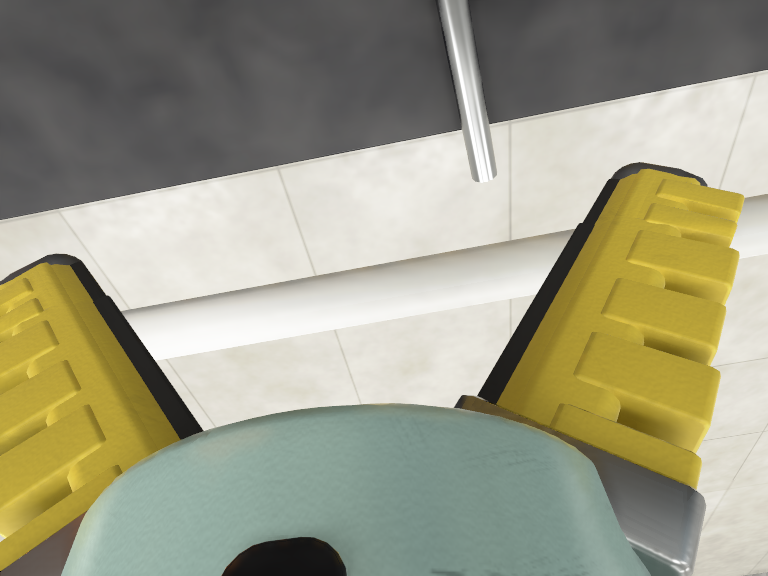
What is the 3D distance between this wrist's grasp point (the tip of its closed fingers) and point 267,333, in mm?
114

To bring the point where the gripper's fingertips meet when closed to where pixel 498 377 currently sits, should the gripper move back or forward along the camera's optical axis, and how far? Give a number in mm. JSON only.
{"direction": "back", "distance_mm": 47}

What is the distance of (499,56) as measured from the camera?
0.911ft

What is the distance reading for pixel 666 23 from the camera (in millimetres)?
273

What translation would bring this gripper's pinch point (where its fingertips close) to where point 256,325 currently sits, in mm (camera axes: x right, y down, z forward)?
(-48, 22, 100)

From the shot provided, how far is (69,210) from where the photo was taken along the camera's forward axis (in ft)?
4.367

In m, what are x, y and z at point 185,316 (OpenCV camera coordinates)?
(-0.087, 0.012, 0.220)

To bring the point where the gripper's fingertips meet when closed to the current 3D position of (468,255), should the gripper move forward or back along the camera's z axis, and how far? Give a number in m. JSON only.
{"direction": "forward", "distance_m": 0.097}

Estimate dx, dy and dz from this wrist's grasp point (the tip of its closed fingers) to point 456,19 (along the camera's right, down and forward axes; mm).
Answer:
(44, -127, 131)

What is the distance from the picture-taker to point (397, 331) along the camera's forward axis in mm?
1736

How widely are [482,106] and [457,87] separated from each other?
0.060ft

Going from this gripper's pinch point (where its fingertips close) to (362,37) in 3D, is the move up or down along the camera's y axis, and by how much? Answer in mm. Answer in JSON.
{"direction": "up", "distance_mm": 127}

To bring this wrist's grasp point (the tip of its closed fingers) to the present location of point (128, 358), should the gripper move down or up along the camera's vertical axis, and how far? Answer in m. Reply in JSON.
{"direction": "down", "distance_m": 0.017}

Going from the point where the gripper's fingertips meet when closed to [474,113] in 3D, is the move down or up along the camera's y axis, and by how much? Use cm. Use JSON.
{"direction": "up", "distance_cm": 9.2}

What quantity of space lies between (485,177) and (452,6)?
99 millimetres

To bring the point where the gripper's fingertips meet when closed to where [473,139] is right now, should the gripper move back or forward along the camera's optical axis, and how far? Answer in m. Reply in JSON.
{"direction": "forward", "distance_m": 0.175}

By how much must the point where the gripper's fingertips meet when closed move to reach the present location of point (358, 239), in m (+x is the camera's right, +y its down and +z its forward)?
(-0.067, -0.136, 1.345)

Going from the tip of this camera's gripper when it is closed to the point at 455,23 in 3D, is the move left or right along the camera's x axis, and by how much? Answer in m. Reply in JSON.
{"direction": "right", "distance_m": 0.043}

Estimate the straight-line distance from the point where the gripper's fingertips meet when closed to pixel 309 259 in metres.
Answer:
1.400
